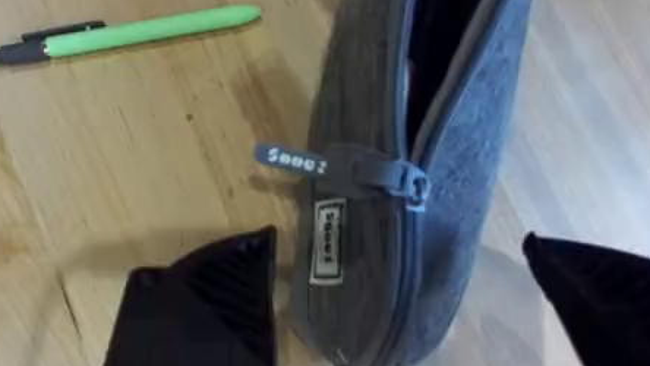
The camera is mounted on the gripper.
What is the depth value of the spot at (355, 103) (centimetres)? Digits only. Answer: 22.3
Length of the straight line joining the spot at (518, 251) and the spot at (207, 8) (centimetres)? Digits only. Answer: 21.0
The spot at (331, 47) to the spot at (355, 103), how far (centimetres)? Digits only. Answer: 5.2
